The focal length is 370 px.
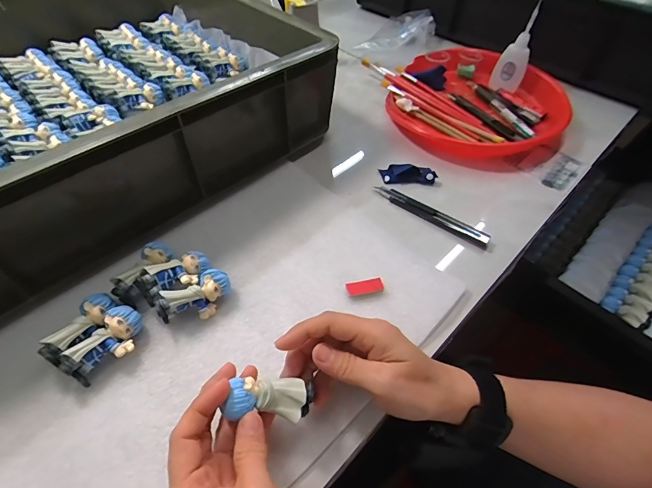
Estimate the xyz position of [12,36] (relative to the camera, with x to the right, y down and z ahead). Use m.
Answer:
(-0.452, -0.299, 0.538)

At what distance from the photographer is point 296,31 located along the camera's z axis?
445mm

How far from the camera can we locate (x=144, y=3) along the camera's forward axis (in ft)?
1.988

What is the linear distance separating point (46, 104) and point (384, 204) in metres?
0.425

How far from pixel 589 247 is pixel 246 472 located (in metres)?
0.640

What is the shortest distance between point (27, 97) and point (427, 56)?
546mm

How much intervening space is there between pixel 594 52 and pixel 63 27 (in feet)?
2.752

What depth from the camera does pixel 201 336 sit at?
1.066 feet

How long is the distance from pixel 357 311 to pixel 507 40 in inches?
20.63

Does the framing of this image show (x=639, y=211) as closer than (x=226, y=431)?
No

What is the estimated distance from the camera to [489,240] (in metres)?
0.387

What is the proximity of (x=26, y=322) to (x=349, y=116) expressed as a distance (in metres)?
0.437

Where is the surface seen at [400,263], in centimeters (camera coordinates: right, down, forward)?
(7.6, 2.0, 37.5)

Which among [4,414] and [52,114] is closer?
[4,414]

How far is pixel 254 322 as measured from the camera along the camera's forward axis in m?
0.331

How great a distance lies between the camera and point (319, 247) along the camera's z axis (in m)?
0.384

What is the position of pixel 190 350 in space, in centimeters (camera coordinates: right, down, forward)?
(-11.4, 9.1, 31.7)

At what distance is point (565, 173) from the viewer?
1.499 feet

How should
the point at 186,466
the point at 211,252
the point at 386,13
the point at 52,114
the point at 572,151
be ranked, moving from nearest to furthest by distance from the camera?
the point at 186,466 → the point at 211,252 → the point at 52,114 → the point at 572,151 → the point at 386,13

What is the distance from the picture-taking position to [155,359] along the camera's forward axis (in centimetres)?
31.2

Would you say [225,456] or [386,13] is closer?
[225,456]

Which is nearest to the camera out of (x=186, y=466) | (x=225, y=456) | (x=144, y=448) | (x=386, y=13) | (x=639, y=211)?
(x=186, y=466)

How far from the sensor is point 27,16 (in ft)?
1.792
